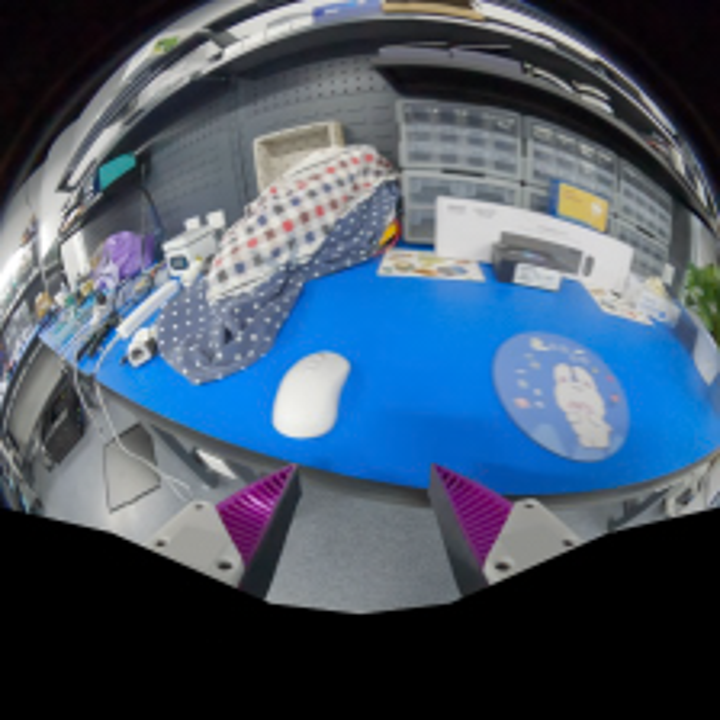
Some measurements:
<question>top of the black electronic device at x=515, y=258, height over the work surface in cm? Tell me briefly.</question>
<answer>Its top is 6.5cm up.</answer>
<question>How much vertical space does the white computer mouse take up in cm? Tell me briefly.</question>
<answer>It stands 3.1cm high.</answer>
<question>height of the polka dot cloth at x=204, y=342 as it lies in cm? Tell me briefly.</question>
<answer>It's 12.9cm tall.</answer>
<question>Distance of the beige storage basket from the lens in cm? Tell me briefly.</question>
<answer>Somewhere near 66.9cm.</answer>
